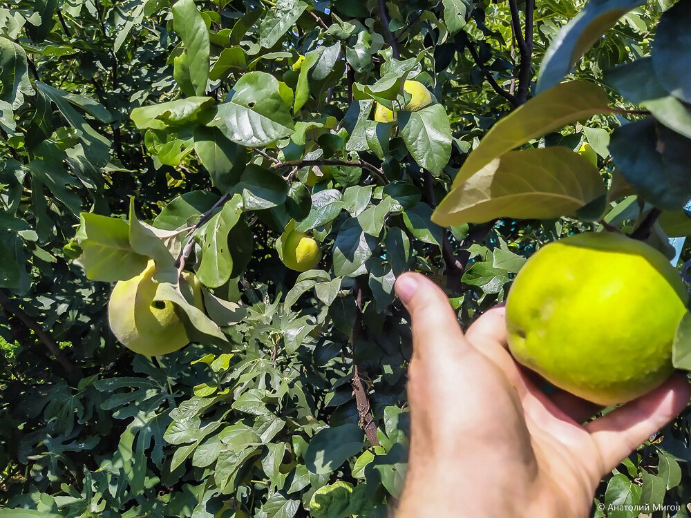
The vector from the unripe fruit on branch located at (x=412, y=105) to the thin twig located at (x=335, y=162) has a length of 11 centimetres.
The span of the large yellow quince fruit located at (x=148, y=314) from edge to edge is 7 centimetres.
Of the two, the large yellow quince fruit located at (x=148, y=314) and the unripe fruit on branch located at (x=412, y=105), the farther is the unripe fruit on branch.
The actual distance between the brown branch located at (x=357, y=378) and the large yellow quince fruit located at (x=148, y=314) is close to 31 centimetres.
